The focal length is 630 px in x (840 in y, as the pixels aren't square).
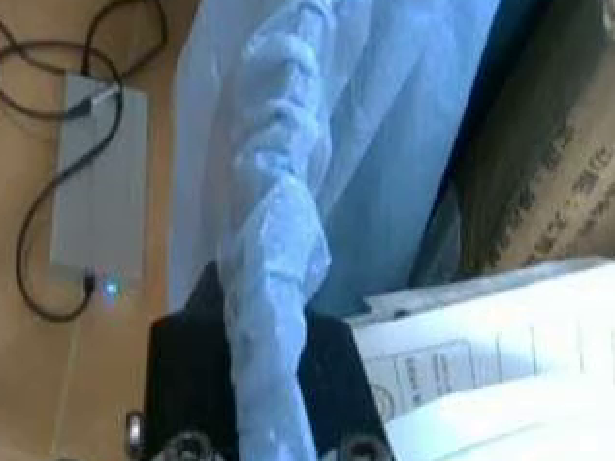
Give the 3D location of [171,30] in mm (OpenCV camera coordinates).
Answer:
(-239, -263, 1104)

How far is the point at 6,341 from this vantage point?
776 millimetres

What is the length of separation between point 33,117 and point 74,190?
0.131 meters

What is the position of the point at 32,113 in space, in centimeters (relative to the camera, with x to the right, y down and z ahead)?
(-41.8, -13.6, 91.5)

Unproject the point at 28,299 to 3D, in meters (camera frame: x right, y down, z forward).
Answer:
(-0.378, 0.069, 0.801)

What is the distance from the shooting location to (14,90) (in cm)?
91.3

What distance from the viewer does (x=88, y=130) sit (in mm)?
907

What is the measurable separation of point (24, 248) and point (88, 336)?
0.130 meters

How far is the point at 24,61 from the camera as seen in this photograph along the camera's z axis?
0.941 meters

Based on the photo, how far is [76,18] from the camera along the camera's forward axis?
3.340 feet

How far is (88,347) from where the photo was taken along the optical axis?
827mm

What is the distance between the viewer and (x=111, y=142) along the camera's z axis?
92.3 centimetres

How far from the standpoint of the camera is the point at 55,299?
82.7cm

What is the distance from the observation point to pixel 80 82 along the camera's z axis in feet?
3.049
